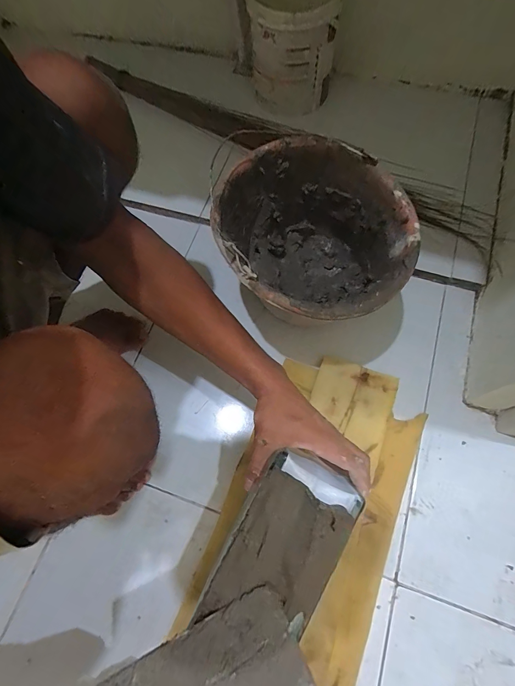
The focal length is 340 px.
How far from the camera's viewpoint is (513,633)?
45.0cm

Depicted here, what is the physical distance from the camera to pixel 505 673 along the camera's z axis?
436mm

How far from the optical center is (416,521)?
504 millimetres

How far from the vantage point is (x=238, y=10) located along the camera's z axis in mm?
750

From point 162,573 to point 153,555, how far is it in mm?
28

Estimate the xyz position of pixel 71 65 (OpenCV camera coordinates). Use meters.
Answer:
(-0.178, -0.267, 0.322)

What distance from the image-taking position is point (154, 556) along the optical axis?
50.3cm

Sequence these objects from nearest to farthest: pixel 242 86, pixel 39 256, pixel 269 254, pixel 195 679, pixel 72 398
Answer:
1. pixel 72 398
2. pixel 195 679
3. pixel 39 256
4. pixel 269 254
5. pixel 242 86

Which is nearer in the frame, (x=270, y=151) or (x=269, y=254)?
(x=270, y=151)

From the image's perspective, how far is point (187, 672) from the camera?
28.5 centimetres

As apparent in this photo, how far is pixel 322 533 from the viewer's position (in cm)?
31.0

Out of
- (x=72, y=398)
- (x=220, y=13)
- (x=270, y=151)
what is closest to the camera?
(x=72, y=398)

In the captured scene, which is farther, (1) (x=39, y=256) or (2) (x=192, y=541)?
(2) (x=192, y=541)

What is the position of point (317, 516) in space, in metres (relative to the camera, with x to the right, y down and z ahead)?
(0.055, 0.161, 0.313)

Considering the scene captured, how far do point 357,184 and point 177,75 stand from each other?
74.4 centimetres

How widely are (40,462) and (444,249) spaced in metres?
0.71

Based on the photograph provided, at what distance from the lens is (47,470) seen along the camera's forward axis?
18.2cm

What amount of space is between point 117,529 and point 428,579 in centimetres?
46.4

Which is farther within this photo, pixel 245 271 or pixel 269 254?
pixel 269 254

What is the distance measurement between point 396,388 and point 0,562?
664 millimetres

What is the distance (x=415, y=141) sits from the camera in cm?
102.0

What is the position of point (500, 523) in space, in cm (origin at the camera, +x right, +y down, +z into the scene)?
(35.9, 26.7, 49.6)

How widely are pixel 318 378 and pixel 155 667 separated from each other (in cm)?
40.5
